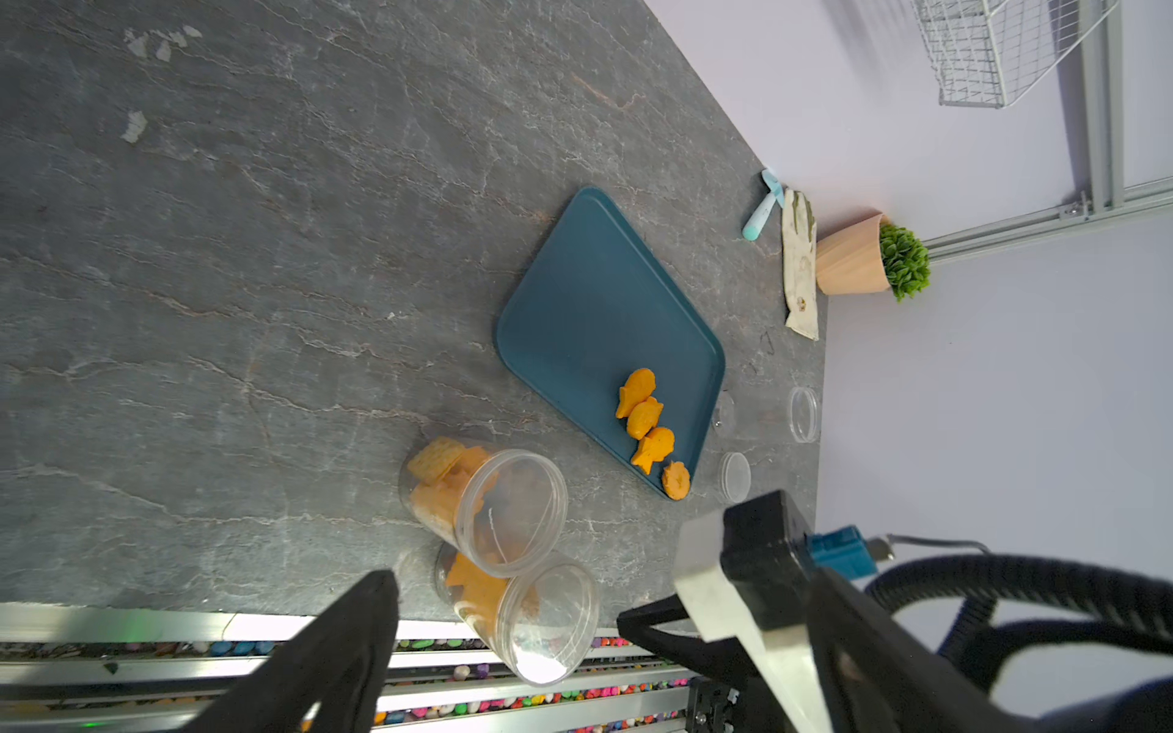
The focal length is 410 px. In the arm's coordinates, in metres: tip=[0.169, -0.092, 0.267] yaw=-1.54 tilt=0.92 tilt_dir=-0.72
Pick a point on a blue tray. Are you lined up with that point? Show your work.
Blue tray: at (596, 316)
Spot straight below the gripper: (344, 486)
Offset right in the picture ≈ 0.220 m
Offset up in the picture ≈ 0.145 m
Picture right, in the arm's axes = (cos(yaw), sin(yaw)) = (cos(-1.54), sin(-1.54)) = (0.031, -1.000)
Picture up, in the arm's axes = (-sin(yaw), cos(yaw)) = (1.000, 0.031)
Move = offset right * picture right + offset up * picture up = 0.220 * (0.031, -1.000) + 0.145 * (1.000, 0.031) = (0.152, -0.216) m
New position = tip + move = (0.169, -0.092) + (0.152, -0.216) = (0.321, -0.308) m
Distance to move = sqrt(0.152^2 + (-0.216)^2) = 0.264 m
Lined up (within 0.02 m)? 0.264 >= 0.02, so no
